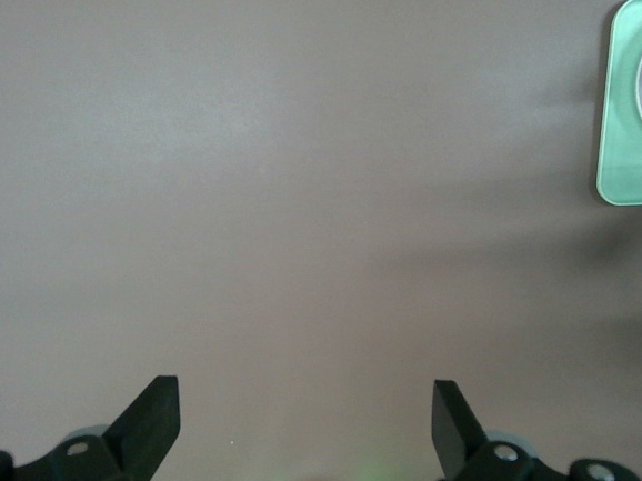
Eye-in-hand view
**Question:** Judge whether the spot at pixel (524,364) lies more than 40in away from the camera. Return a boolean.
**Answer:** false

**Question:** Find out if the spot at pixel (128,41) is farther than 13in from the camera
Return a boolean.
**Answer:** true

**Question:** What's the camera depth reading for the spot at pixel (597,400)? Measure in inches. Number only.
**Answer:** 25.5

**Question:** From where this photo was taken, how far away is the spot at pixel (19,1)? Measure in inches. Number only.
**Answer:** 22.3

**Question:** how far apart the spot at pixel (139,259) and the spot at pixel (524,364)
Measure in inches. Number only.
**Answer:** 23.5

